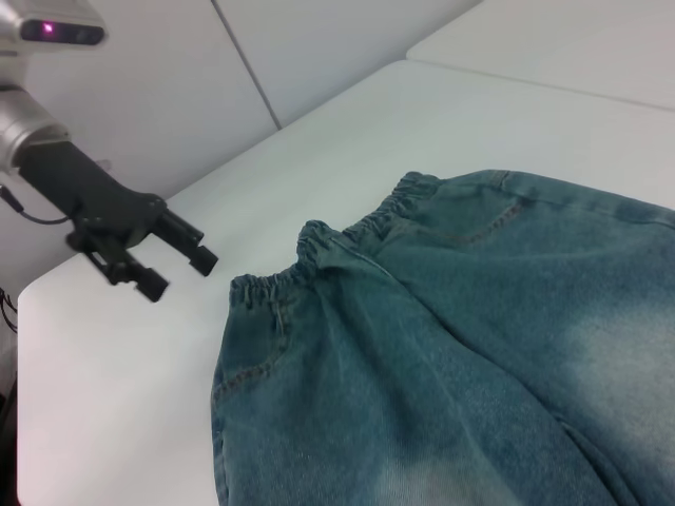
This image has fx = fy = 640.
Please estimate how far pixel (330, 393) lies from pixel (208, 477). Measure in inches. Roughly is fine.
about 4 in

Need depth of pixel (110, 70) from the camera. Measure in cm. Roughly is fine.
about 75 cm

